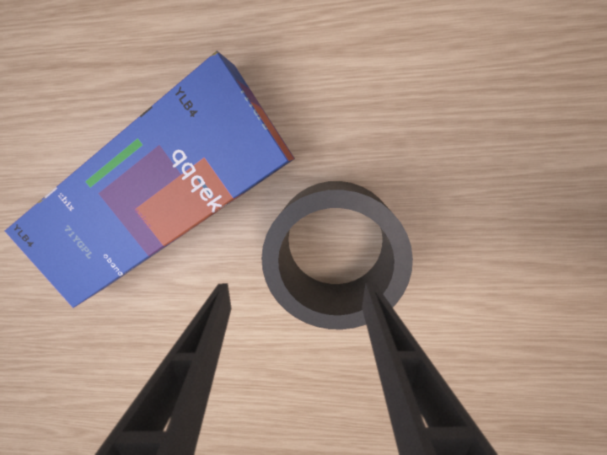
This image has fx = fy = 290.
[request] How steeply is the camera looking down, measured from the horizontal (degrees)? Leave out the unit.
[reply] 73
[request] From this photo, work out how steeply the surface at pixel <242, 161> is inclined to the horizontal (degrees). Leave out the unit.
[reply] 0
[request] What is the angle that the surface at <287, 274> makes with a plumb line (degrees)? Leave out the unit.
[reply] 0
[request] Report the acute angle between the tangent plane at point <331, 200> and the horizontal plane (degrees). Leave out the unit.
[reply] 0
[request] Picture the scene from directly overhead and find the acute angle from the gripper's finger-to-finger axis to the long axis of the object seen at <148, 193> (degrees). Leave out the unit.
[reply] 34
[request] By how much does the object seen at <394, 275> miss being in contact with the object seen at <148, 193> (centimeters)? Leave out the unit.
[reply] 2.3
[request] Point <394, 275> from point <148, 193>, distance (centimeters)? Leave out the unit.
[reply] 17.8
